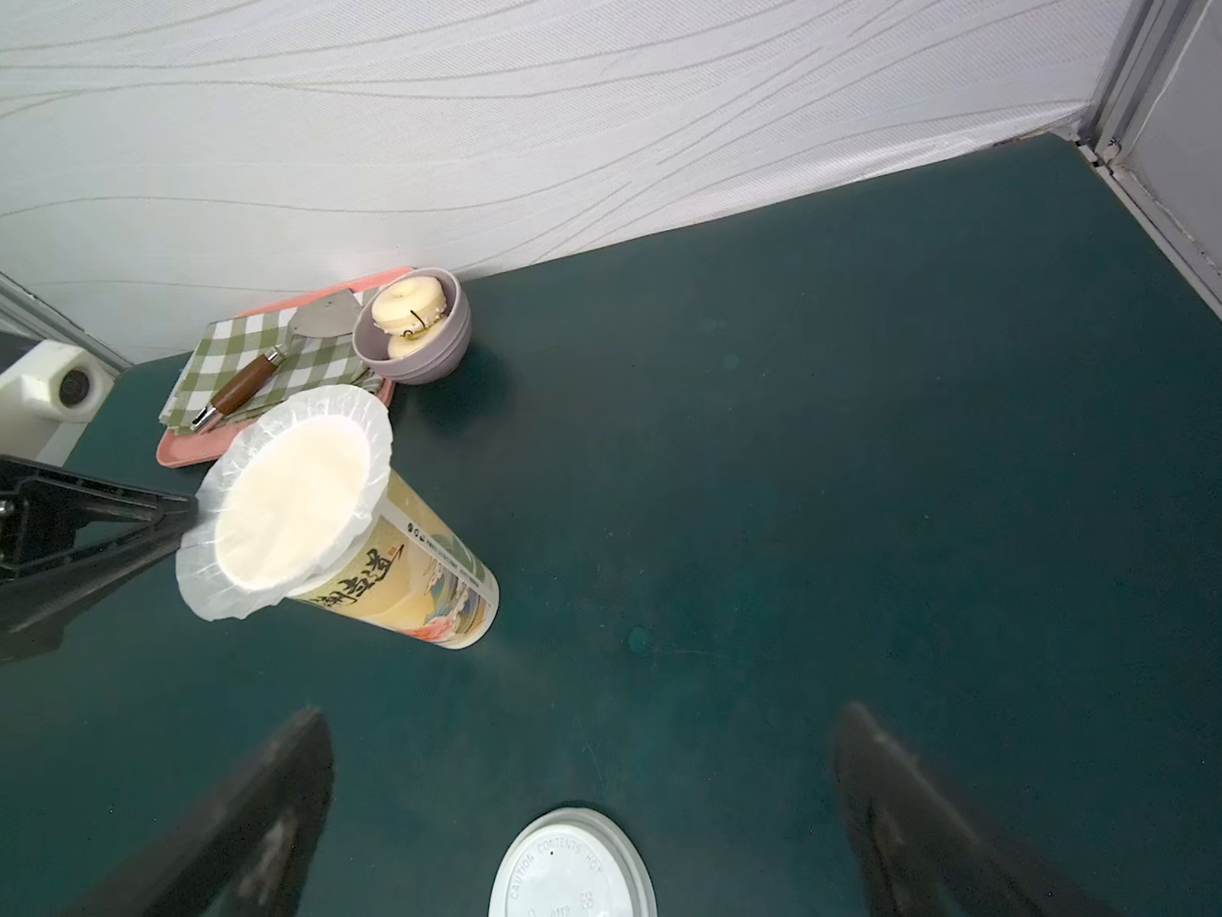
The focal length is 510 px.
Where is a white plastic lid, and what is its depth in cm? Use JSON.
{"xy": [575, 870], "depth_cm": 27.9}
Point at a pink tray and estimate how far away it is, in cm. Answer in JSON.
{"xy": [198, 447], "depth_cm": 59.6}
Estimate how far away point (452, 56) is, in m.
0.45
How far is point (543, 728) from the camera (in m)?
0.33
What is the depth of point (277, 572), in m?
0.23
